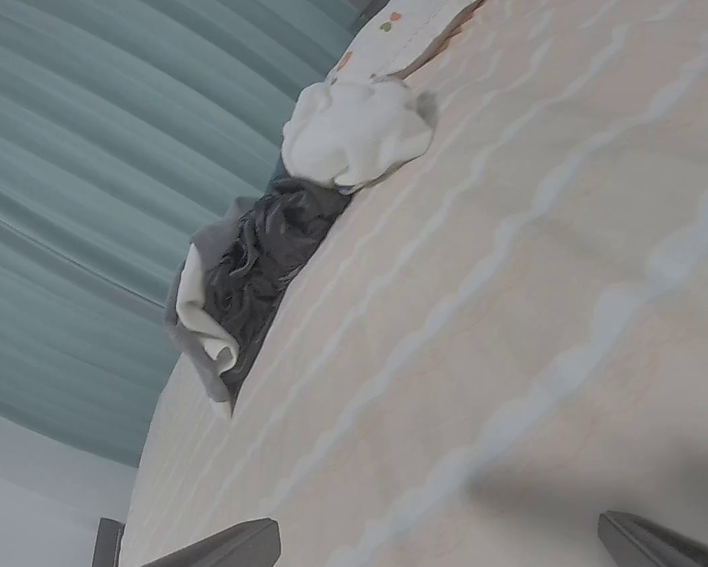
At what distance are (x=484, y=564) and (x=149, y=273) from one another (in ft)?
6.428

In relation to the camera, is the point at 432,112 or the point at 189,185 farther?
the point at 189,185

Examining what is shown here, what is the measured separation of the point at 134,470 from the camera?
7.754ft

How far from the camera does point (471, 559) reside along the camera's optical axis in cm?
9.1

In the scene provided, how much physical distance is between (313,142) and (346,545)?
14.06 inches

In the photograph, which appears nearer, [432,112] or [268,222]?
[432,112]

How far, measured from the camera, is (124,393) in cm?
204.3

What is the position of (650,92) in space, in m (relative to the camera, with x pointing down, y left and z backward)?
(-0.106, -0.141, -0.129)

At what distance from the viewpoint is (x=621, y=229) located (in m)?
0.108

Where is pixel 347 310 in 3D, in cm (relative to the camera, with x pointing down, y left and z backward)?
(2.1, 0.5, -27.5)

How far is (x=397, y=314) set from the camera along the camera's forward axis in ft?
0.694

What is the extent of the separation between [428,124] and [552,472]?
1.137ft

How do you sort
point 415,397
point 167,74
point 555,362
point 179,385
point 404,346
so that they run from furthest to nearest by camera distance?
point 167,74 → point 179,385 → point 404,346 → point 415,397 → point 555,362

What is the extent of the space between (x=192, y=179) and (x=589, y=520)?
5.732 ft

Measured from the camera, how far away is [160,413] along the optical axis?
1309 mm

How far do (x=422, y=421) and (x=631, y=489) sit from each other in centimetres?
9.5

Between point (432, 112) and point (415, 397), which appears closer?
point (415, 397)

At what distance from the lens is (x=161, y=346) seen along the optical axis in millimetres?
1925

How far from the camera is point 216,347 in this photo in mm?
416

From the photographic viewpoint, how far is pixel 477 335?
0.483 feet

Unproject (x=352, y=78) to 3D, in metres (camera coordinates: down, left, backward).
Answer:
(-0.355, 0.014, -0.581)

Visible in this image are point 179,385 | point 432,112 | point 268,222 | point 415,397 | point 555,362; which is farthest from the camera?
point 179,385

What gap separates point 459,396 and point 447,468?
3.1 cm
